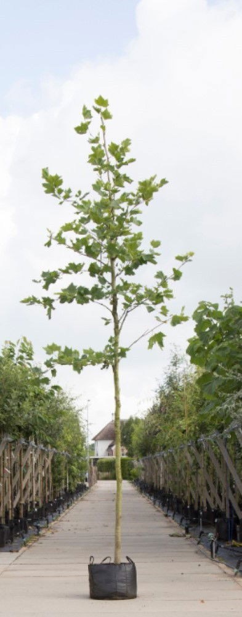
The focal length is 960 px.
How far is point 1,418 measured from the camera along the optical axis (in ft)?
59.9

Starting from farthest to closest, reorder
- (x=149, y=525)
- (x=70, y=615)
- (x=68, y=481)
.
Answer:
1. (x=68, y=481)
2. (x=149, y=525)
3. (x=70, y=615)

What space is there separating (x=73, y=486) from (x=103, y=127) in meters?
32.7

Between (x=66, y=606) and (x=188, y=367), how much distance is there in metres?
18.7

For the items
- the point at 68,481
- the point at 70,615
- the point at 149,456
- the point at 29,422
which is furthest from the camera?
the point at 149,456

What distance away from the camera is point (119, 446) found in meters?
10.9

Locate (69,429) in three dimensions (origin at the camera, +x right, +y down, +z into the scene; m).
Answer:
(-2.08, 4.94, 38.97)

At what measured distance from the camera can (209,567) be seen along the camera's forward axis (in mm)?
14711

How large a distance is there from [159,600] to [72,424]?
29780 mm

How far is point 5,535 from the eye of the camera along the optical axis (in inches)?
741

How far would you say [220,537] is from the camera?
18906 millimetres

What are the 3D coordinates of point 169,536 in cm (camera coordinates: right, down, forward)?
(109, 516, 2167)

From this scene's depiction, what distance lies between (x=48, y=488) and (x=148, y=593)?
74.6 ft

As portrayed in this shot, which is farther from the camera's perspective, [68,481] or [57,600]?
[68,481]

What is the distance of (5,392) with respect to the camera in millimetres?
18484

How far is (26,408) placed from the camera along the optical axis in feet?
63.3

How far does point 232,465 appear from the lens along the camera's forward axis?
1742 cm

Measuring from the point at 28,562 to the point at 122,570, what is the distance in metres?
5.82

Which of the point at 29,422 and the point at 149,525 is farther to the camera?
the point at 149,525

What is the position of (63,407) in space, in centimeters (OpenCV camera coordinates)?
(-212, 362, 3512)

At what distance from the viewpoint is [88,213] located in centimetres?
1090

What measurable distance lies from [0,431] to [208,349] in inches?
260

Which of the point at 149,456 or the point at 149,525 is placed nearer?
the point at 149,525
